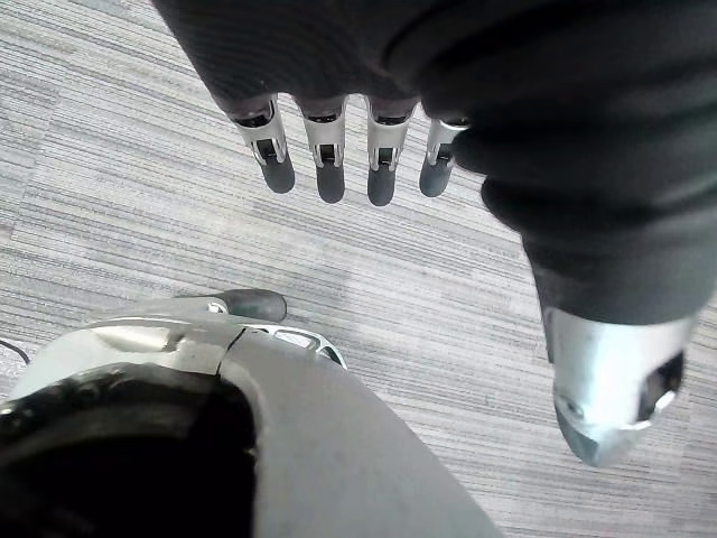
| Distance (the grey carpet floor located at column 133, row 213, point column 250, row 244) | 17.1 cm |
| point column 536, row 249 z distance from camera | 6.8 cm |
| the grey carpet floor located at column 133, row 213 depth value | 50.8 cm |
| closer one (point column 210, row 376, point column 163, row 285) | point column 210, row 376 |
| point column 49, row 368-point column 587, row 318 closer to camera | point column 587, row 318 |
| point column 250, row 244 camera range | 54.3 cm |
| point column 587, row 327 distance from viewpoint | 6.9 cm |
